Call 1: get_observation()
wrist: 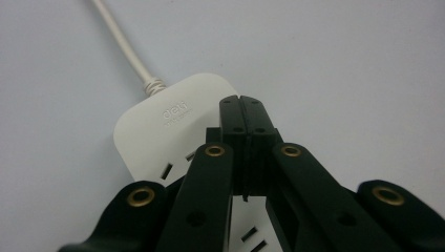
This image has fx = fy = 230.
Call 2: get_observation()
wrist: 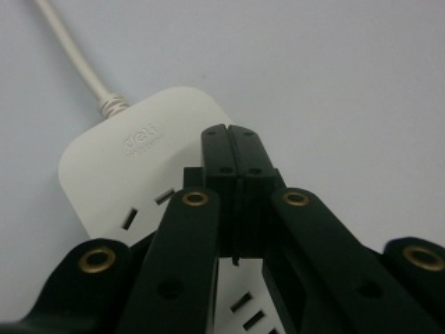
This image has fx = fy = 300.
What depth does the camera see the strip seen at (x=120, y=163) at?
Approximately 10.9 cm.
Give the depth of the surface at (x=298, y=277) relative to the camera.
Looks like 6.3 cm.
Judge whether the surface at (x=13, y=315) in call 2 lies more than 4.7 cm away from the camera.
Yep
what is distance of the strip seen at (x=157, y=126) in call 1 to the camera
11.4 cm from the camera.
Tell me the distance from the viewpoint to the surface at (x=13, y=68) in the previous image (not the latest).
Somewhere near 16.0 cm.
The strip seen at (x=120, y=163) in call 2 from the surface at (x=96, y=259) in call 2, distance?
Somewhere around 5.4 cm.
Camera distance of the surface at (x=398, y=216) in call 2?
That's 14.5 cm.
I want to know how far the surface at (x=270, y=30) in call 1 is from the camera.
I'd say 19.0 cm.
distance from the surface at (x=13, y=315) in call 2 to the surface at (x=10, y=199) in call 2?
roughly 4.9 cm
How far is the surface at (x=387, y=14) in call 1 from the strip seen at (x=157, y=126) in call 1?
Straight line: 23.4 cm.
